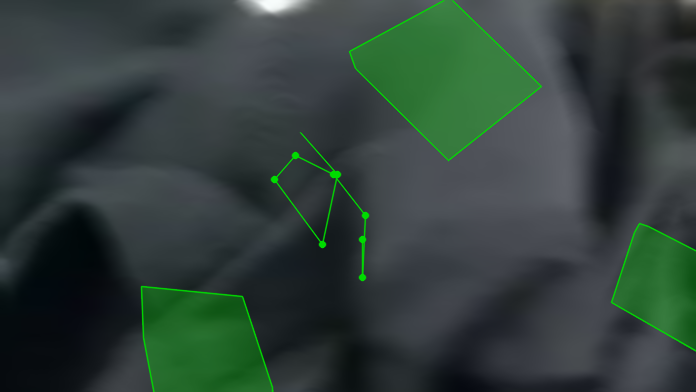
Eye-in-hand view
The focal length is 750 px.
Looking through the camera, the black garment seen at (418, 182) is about 3.7in away.
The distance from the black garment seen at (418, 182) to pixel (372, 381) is 1.0in.
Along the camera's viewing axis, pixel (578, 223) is 3.6in out.
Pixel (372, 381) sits 3.8in from the camera.
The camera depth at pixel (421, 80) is 3.9in.
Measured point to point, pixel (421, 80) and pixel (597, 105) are 1.2in apart.
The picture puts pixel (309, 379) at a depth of 3.6in.
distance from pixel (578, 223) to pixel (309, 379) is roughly 1.5in
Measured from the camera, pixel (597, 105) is 4.3in away.
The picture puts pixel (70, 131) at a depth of 4.2in.
